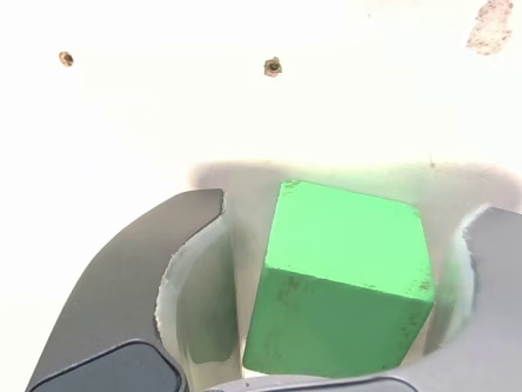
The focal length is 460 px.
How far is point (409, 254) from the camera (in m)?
0.113
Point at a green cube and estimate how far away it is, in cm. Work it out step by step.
Pixel: (345, 288)
Edges: (262, 272), (429, 308)
Size in pixels = √((429 − 262)² + (308 − 272)²) = 171 px
True size ≈ 3.8 cm
Distance from the camera = focal length × true size / size in pixels = 460 × 3.8 / 171 = 10.2 cm
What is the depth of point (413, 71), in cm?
11.1
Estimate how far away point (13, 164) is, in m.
0.157
